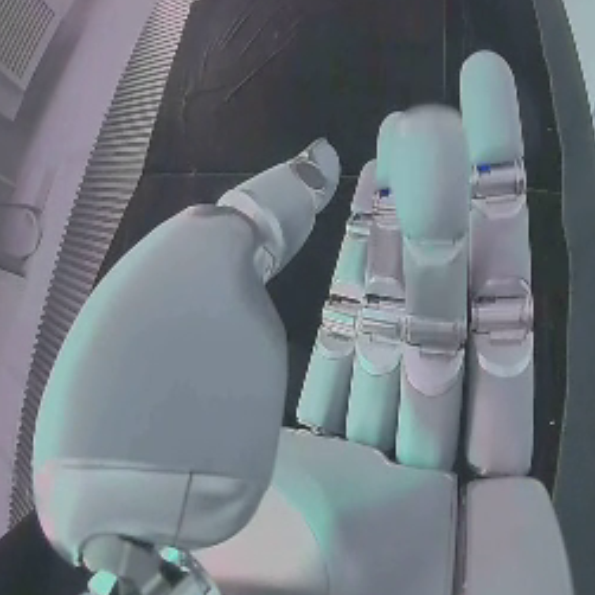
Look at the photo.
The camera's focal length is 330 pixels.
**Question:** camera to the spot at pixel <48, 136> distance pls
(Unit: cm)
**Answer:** 135.8 centimetres.

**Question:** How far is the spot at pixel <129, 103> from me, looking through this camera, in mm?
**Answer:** 1194 millimetres.

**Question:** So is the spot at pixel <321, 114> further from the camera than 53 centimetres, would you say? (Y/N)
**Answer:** Y.

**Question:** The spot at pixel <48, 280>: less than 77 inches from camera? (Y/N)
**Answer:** Y.

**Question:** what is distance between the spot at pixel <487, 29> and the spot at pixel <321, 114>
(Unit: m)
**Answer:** 0.507 metres.

